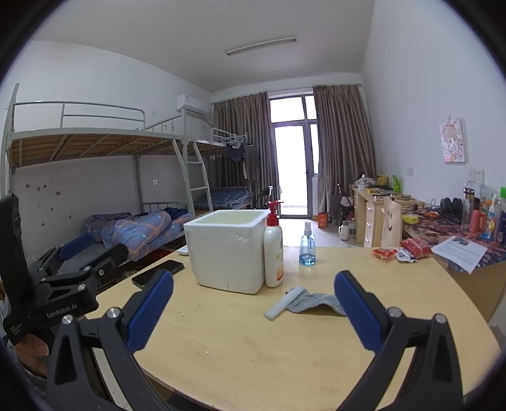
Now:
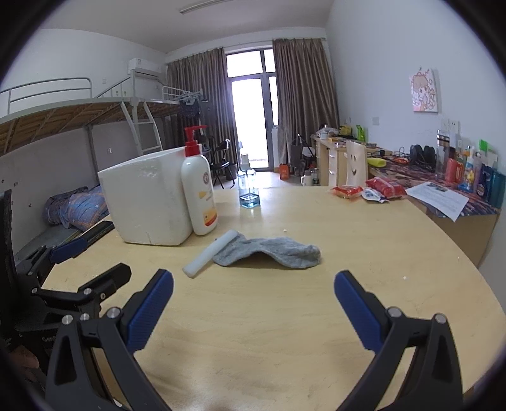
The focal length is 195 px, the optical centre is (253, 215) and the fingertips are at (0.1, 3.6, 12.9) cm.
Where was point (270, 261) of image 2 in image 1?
[328, 310]
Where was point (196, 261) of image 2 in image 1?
[274, 309]
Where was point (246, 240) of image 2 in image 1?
[310, 294]
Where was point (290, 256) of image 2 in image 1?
[342, 307]
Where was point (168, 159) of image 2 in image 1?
[256, 228]
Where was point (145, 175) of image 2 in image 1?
[236, 238]
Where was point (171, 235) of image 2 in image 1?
[250, 287]
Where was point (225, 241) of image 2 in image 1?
[295, 294]
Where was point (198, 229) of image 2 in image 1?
[270, 282]
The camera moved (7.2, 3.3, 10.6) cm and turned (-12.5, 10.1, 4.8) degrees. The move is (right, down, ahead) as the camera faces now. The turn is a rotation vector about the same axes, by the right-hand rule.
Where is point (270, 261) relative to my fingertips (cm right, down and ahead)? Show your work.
In image 1: (328, 310)
Lens distortion: too large to triangulate
Depth: about 27.5 cm
Right of the camera: about 2.4 cm
Down from the camera: about 6.7 cm
Offset = (right, down, depth) - fingertips = (2.4, 6.7, 27.5) - (0.1, 3.6, 12.9) = (2.3, 3.1, 14.6) cm
Between the fingers? no
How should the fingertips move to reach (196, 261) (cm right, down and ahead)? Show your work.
In image 1: (274, 309)
Lens distortion: too large to triangulate
Depth: about 26.9 cm
Right of the camera: about -8.3 cm
Down from the camera: about 6.7 cm
Offset = (right, down, depth) - fingertips = (-8.3, 6.7, 26.9) - (0.1, 3.6, 12.9) = (-8.4, 3.1, 14.0) cm
Between the fingers? no
